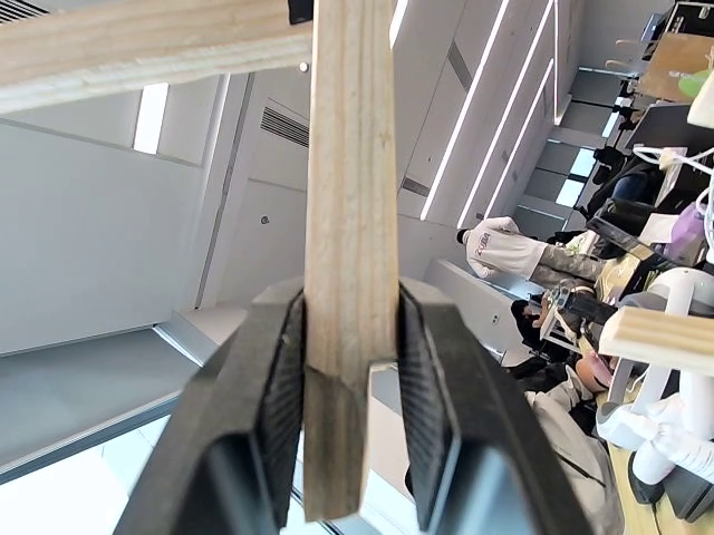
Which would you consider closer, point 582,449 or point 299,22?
point 299,22

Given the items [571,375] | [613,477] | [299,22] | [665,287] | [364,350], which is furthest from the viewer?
[571,375]

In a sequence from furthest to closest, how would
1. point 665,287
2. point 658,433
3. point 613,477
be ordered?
point 613,477
point 665,287
point 658,433

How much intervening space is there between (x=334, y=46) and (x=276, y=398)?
0.287 feet

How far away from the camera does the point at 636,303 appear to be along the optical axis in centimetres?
55.4

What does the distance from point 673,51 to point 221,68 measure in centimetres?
132.5

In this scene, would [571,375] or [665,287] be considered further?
[571,375]

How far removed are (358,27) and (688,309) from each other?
642 millimetres

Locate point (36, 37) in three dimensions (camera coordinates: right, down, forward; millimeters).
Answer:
(-117, -87, 119)

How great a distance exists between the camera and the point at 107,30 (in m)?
0.12

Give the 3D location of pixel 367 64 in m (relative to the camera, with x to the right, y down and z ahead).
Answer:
(0.003, -0.056, 0.089)

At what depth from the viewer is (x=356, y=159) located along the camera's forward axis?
3.36 inches

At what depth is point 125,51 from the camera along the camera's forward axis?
0.379ft

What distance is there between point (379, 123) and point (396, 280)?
0.134ft

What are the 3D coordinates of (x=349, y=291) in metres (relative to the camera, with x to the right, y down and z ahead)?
(-0.001, 0.004, 0.081)

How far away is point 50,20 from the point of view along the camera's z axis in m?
0.12

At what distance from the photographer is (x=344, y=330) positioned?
8.0 cm

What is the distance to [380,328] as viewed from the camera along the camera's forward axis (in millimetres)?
81

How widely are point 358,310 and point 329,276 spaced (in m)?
0.01

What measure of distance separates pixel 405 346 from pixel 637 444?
24.25 inches

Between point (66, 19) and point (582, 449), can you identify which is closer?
point (66, 19)

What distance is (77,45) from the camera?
117mm

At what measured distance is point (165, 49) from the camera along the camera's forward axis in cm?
11.4
